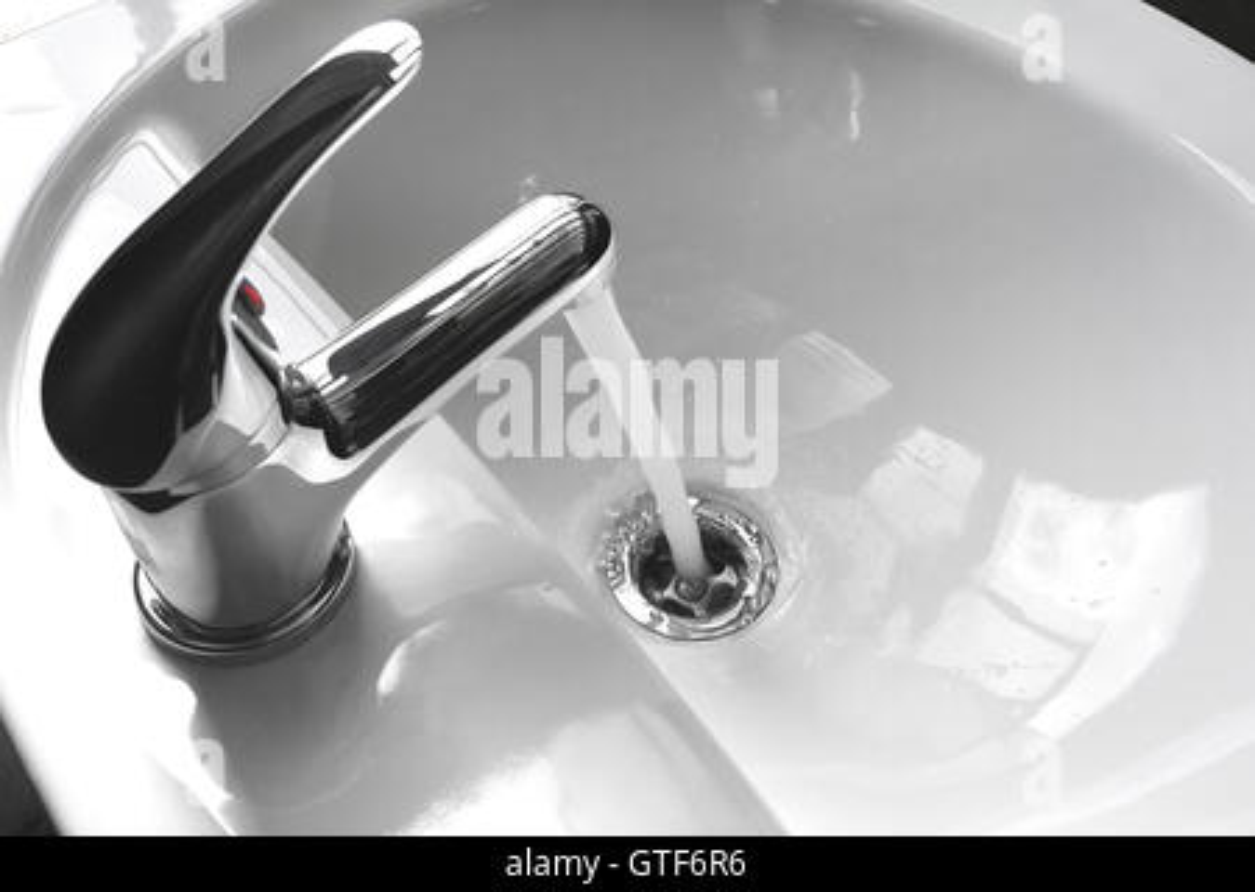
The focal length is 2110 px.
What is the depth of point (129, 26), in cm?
66.6
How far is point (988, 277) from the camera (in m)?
0.664
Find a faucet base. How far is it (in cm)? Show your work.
Pixel: (249, 634)
Edges: (151, 636), (347, 595)
Size in pixels = sqrt((347 - 151)^2 + (636 - 595)^2) = 200 px
Physical size: about 5.1 cm
Distance from the camera = focal length * physical size / size in pixels = 2110 * 5.1 / 200 = 53.8 cm
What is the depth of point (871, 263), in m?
0.683
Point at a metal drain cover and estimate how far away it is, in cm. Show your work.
Pixel: (690, 597)
Edges: (598, 558), (776, 581)
Size in pixels = sqrt((776 - 598)^2 + (581 - 558)^2) = 179 px
Physical size: about 5.6 cm
Distance from the camera = focal length * physical size / size in pixels = 2110 * 5.6 / 179 = 66.0 cm
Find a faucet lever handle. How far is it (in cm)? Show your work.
Pixel: (188, 280)
Edges: (76, 469), (383, 23)
Size in pixels = sqrt((383 - 76)^2 + (469 - 23)^2) = 541 px
Physical size: about 12.0 cm
Distance from the camera = focal length * physical size / size in pixels = 2110 * 12.0 / 541 = 46.8 cm
